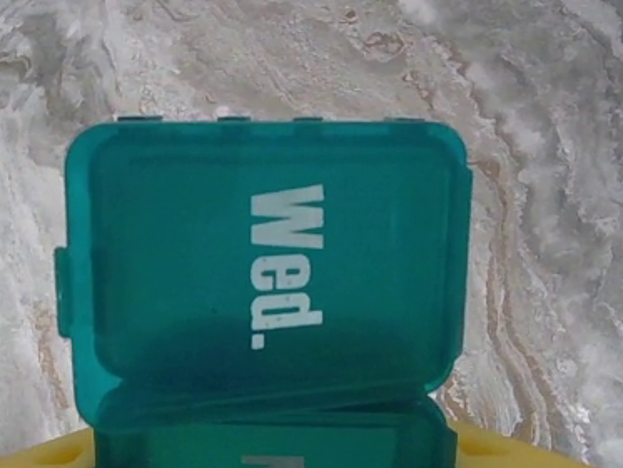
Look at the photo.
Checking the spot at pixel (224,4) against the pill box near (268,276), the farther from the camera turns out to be the spot at pixel (224,4).
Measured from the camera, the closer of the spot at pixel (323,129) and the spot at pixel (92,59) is the spot at pixel (323,129).
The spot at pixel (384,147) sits 67 millimeters from the camera.
